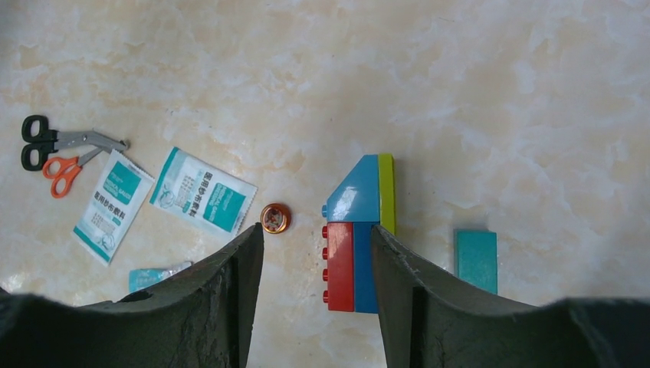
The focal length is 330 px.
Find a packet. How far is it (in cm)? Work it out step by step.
Position in the image: (125, 183)
Edges: (89, 250), (134, 164)
Apparent size = sqrt((134 - 89)^2 + (250 - 164)^2) = 97 px
Real size ≈ 10.2 cm
Distance = focal length * real size / apparent size = 330 * 10.2 / 97 = 34.7 cm
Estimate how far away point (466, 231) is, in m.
0.228
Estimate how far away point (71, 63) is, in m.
0.358
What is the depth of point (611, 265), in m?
0.222
